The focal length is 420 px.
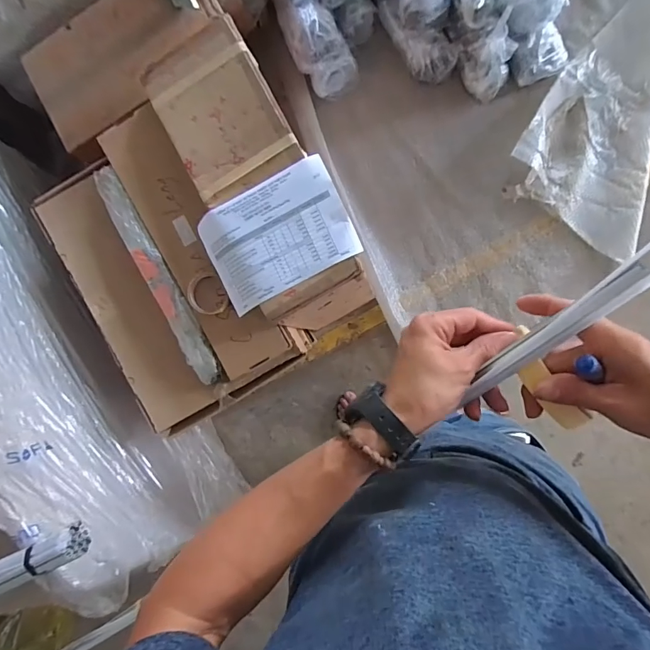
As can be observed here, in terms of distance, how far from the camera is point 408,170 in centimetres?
134.5

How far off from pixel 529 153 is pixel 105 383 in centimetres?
127.3

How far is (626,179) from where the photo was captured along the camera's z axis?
123.7 centimetres

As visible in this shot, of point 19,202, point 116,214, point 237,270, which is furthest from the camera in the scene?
point 19,202

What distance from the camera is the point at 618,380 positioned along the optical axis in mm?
301

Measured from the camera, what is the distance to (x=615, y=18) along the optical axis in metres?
1.262

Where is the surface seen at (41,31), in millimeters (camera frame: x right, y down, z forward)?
(-716, -738, 1118)

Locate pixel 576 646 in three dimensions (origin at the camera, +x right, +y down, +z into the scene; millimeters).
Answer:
(137, 175, 218)

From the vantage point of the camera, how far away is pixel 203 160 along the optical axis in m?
0.879

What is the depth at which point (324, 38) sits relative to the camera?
4.173 ft

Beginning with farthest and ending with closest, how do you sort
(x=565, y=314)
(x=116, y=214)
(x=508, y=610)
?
(x=116, y=214), (x=565, y=314), (x=508, y=610)

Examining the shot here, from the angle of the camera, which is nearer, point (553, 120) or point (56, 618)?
point (553, 120)

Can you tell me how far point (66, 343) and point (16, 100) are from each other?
883 mm

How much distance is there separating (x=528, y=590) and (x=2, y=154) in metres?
1.541

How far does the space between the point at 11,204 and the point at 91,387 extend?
55.2 cm

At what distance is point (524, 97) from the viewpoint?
1.301 m

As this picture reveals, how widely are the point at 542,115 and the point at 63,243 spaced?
1288mm

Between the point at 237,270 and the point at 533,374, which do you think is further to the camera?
the point at 237,270

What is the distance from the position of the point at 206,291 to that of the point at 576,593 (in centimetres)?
81.6

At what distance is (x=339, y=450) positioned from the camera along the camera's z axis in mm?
315

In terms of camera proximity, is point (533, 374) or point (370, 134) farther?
point (370, 134)

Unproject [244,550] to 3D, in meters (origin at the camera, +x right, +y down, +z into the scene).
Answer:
(-0.058, 0.165, 0.297)

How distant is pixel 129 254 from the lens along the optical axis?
37.13 inches
